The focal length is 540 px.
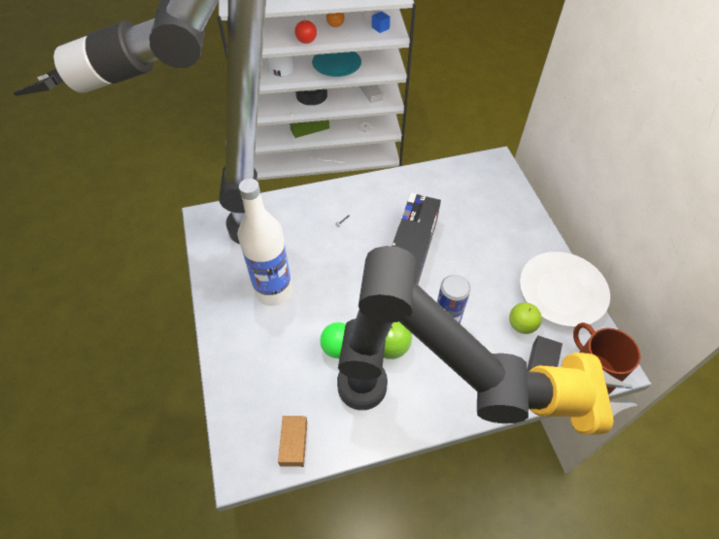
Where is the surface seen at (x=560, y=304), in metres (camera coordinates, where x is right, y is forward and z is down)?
(0.399, 1.073, 0.070)

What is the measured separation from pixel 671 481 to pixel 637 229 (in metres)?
0.905

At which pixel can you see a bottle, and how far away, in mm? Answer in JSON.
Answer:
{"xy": [263, 249], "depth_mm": 924}

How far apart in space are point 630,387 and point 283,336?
60.8 centimetres

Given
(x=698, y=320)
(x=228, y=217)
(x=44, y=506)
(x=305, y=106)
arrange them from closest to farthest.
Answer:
1. (x=698, y=320)
2. (x=228, y=217)
3. (x=44, y=506)
4. (x=305, y=106)

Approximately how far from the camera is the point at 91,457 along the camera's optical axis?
153.4cm

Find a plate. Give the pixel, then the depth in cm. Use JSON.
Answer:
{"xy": [564, 288], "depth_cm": 109.4}

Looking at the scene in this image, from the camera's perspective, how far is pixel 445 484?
149.1 cm

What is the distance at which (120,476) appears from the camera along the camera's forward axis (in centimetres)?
150.5

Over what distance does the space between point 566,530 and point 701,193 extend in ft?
3.291

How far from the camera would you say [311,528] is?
142.8 centimetres

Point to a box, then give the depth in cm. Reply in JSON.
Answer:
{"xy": [544, 353], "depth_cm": 97.6}

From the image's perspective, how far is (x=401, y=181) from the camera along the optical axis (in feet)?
4.162

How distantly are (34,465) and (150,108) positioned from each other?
1.515 metres

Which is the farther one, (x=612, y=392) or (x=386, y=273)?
(x=612, y=392)

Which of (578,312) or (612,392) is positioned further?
(578,312)

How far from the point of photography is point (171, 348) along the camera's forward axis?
172.8cm

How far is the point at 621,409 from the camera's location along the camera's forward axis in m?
0.825

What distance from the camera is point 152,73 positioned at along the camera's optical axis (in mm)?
2526

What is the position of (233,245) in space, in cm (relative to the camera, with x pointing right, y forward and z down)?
(-26.7, 116.1, -5.2)
